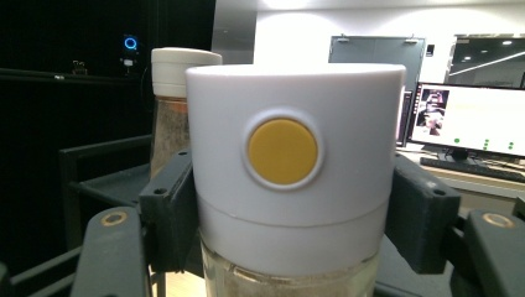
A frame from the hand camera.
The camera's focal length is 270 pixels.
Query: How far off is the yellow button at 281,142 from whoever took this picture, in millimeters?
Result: approximately 51 millimeters
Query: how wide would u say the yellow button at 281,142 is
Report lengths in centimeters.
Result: approximately 1.3 centimeters
